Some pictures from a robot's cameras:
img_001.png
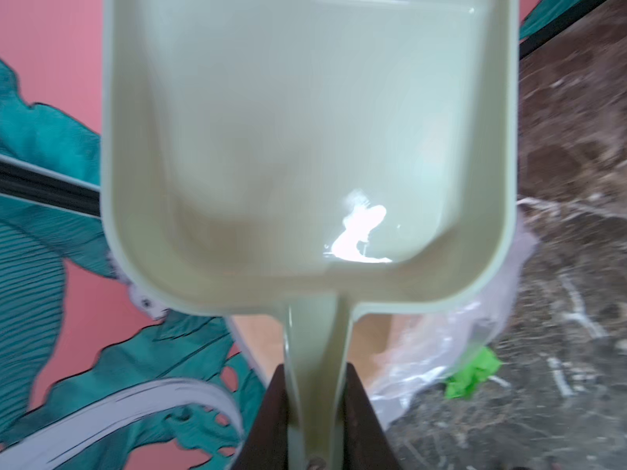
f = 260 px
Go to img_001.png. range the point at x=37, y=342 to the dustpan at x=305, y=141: 445 millimetres.
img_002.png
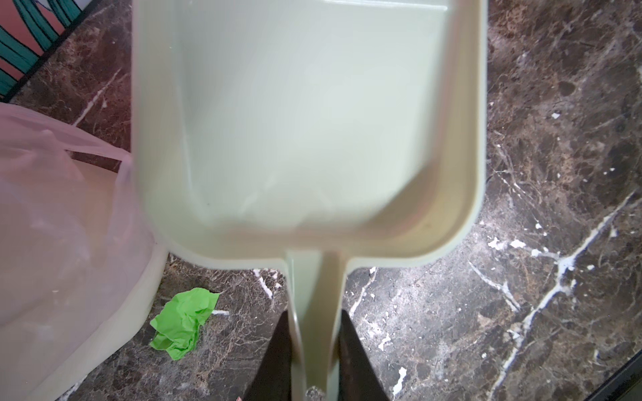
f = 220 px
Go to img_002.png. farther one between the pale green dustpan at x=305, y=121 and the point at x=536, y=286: The point at x=536, y=286.
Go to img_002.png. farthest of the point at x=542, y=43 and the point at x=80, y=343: The point at x=542, y=43.
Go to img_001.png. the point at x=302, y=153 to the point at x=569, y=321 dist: 400 millimetres.
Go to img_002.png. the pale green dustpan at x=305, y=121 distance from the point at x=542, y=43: 326 millimetres.
